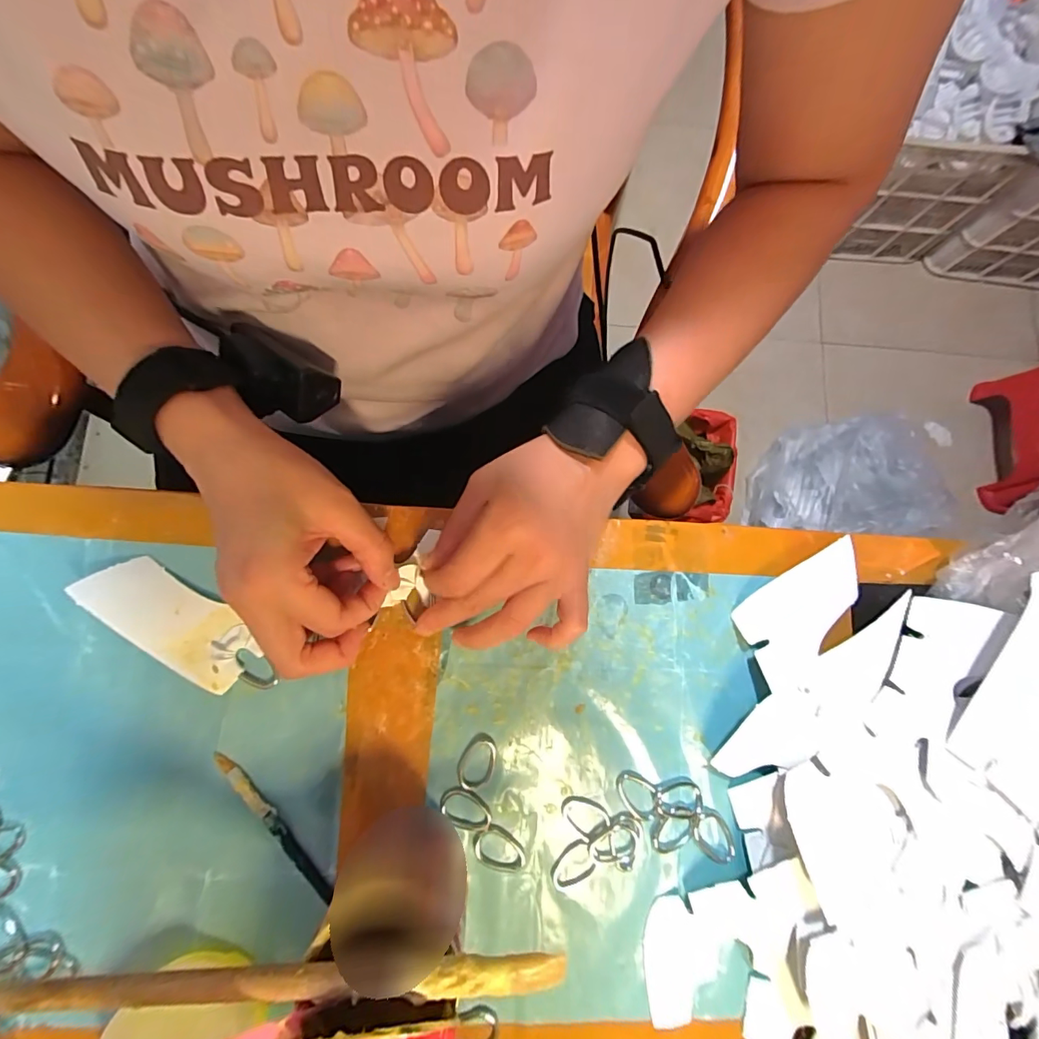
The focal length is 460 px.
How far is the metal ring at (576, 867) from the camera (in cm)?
25.5
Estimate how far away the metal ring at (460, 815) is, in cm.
25.5
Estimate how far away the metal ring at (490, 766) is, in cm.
25.7
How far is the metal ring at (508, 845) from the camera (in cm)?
25.3
